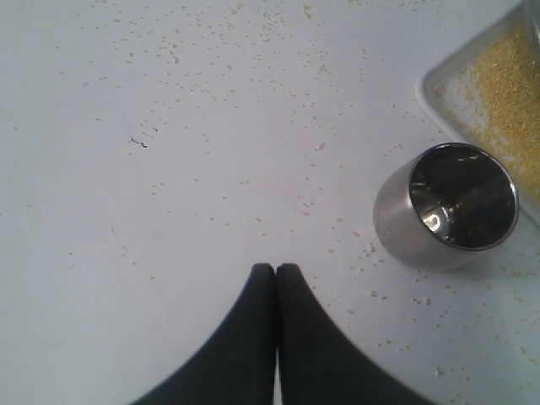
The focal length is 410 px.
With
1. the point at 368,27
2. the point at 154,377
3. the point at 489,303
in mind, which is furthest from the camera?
the point at 368,27

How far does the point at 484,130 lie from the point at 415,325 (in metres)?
0.178

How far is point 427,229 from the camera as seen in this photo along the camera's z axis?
242 mm

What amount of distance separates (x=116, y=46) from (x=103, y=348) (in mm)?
244

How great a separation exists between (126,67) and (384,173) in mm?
235

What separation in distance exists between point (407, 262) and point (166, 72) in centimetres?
24.8

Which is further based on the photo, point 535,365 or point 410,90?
point 410,90

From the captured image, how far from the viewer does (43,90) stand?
34.3 cm

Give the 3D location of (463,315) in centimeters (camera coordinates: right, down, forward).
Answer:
(14.1, 9.5, 30.3)

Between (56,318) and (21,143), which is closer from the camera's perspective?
(56,318)

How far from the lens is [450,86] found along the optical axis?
14.75 inches

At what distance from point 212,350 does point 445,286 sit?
0.913ft

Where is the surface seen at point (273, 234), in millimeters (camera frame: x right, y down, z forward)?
(4, 39, 315)

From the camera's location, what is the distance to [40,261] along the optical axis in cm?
29.5

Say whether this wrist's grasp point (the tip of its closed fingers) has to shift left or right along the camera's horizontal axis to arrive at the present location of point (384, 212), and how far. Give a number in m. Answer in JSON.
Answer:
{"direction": "right", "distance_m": 0.079}

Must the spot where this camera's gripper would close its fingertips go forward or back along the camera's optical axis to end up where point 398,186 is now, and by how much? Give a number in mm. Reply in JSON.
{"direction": "forward", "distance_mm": 146}

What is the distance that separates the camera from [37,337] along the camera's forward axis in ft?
0.907

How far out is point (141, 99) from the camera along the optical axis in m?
0.347

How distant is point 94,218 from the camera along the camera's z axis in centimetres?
30.9

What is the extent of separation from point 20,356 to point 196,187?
159 mm

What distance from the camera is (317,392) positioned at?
0.199ft

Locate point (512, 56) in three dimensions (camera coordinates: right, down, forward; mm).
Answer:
(224, -117, 385)

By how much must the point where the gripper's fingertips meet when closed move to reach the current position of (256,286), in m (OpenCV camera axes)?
(-0.005, -0.007, -0.020)

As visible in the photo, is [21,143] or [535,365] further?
[21,143]

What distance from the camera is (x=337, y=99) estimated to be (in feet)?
1.191

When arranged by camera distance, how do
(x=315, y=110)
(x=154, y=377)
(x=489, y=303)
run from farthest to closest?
(x=315, y=110), (x=489, y=303), (x=154, y=377)

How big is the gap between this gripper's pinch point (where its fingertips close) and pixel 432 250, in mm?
166
